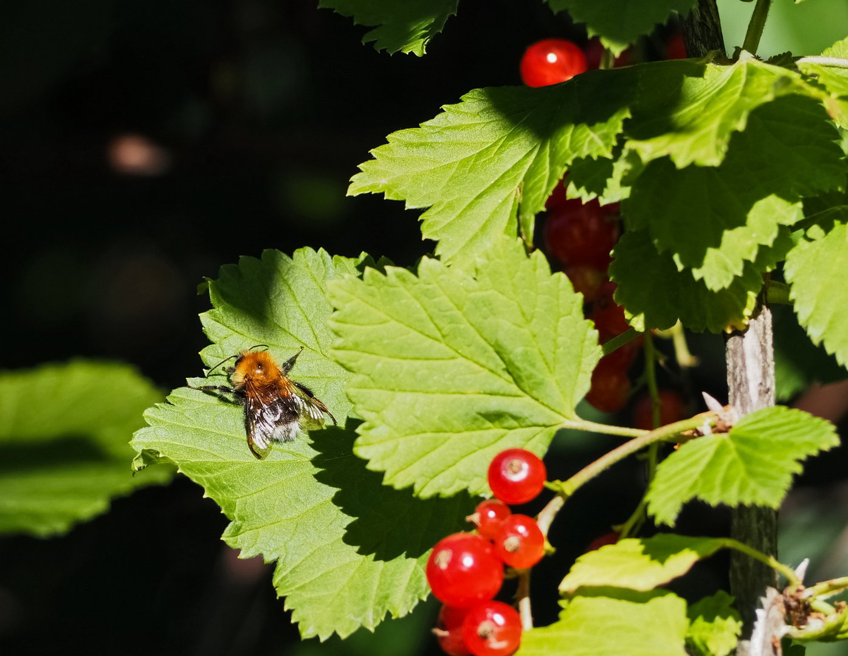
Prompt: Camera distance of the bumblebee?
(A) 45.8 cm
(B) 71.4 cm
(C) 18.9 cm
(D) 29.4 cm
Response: (C) 18.9 cm

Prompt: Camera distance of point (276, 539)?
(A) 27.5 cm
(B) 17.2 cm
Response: (B) 17.2 cm

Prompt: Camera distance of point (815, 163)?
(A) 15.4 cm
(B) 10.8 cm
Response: (A) 15.4 cm

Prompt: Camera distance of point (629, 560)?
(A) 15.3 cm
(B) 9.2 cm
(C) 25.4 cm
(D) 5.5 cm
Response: (A) 15.3 cm

